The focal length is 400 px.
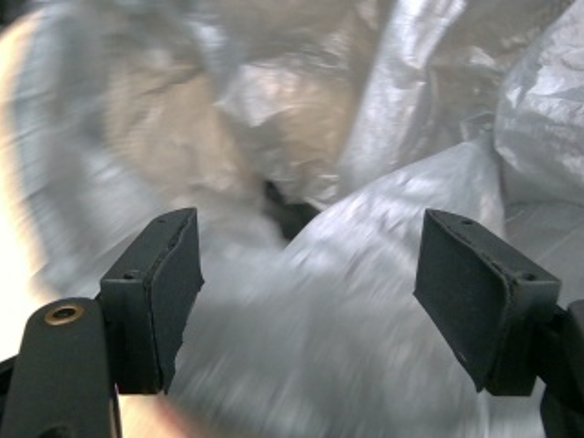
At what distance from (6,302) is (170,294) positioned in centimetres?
36.1

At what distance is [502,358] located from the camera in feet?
0.247

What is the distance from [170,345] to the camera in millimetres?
81

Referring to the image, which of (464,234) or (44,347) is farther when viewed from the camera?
(464,234)

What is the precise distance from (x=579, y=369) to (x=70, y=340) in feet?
0.253

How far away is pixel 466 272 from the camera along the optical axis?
8.5 cm

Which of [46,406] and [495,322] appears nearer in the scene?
[46,406]

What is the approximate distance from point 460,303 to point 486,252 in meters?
0.013

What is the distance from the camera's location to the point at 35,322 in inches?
2.52

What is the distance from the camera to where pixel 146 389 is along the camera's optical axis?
0.246 feet

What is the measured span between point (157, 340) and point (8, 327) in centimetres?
35.8

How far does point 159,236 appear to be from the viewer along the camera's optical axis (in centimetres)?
8.8

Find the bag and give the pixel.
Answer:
[402,203]

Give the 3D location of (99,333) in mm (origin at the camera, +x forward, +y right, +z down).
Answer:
(61, -31, 18)

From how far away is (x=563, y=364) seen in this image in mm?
66

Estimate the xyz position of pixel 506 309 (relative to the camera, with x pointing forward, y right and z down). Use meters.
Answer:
(0.073, 0.039, 0.016)

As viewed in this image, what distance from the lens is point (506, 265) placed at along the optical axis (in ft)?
0.252

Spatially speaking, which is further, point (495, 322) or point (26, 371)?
point (495, 322)
